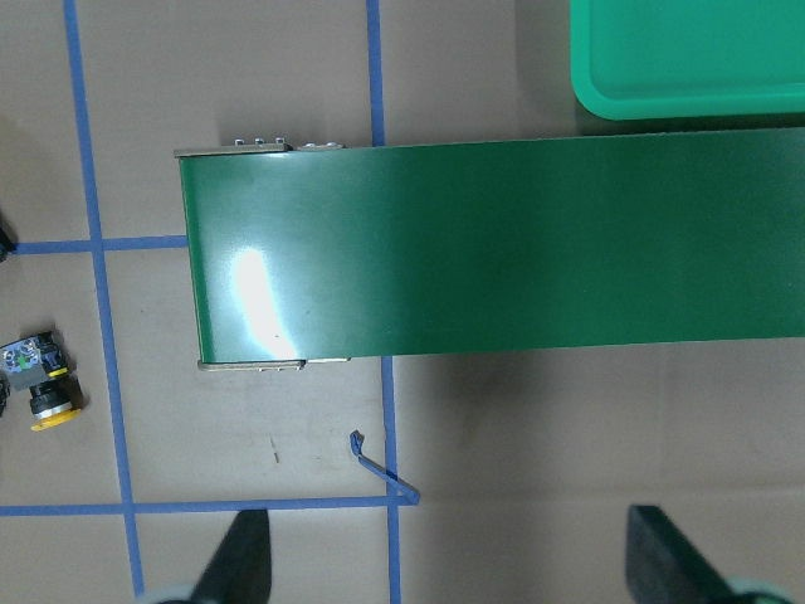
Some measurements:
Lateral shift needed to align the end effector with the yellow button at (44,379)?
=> left: 310 mm
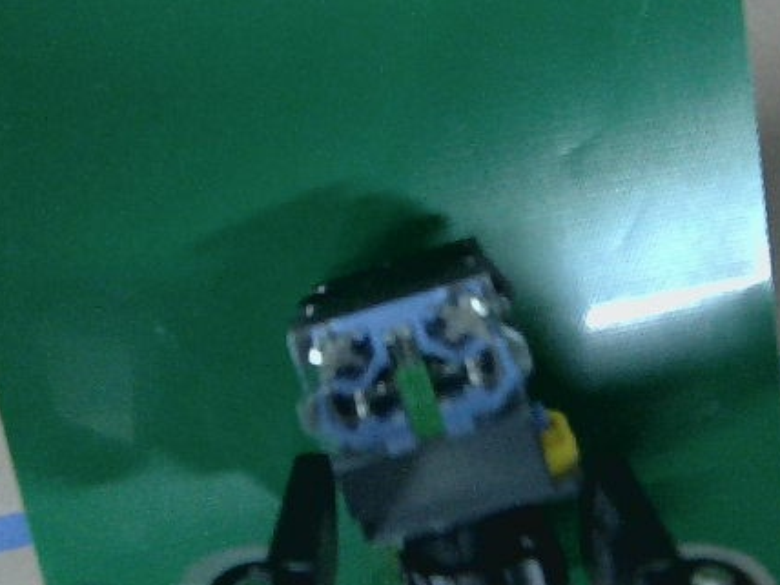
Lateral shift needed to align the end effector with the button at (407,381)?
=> left: 12 mm
